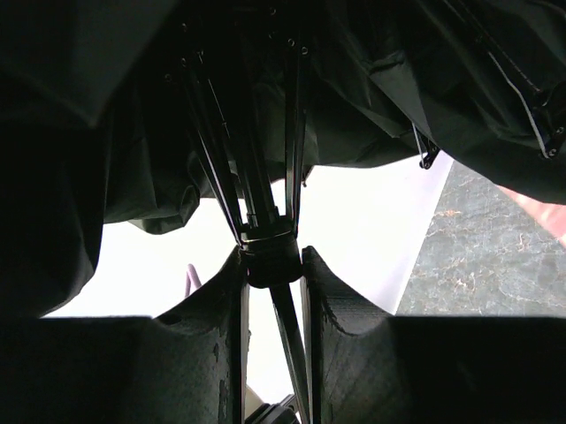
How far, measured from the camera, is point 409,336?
1.37 inches

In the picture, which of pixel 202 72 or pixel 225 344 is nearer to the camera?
pixel 225 344

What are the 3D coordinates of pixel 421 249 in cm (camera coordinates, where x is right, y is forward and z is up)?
(25.4, 62.6, -6.6)

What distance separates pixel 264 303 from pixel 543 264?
45.9 cm

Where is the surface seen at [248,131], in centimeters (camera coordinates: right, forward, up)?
(-1.1, 11.6, 2.7)

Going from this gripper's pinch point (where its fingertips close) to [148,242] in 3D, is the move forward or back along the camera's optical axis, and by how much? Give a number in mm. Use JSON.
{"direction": "forward", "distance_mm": 480}

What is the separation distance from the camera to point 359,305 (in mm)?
85

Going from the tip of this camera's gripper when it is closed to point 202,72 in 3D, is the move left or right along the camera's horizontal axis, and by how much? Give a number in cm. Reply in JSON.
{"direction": "left", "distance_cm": 2.3}

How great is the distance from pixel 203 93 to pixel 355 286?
64.9cm

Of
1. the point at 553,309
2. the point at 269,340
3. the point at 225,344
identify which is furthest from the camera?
the point at 269,340

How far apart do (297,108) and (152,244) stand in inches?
22.77

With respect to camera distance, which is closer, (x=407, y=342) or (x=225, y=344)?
(x=407, y=342)

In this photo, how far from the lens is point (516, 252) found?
0.429 metres

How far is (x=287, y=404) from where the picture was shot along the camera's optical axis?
226mm

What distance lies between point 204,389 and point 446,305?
0.539 meters

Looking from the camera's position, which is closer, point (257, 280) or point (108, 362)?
point (108, 362)

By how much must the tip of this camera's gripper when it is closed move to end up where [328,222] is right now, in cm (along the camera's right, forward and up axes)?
(9.4, 52.8, 0.0)

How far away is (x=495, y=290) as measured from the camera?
0.442 metres

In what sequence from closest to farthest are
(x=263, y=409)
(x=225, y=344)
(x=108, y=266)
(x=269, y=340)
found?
(x=225, y=344), (x=263, y=409), (x=108, y=266), (x=269, y=340)

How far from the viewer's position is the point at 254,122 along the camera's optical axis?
0.116 metres

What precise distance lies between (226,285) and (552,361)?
0.079m

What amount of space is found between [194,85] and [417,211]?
2.083 feet

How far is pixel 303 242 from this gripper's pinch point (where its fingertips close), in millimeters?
533

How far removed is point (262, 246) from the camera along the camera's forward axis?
12.4cm

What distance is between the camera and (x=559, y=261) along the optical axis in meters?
0.374

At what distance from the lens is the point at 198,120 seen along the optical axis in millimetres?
114

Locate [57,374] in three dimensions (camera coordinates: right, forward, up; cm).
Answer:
(-2.1, 3.2, -1.5)
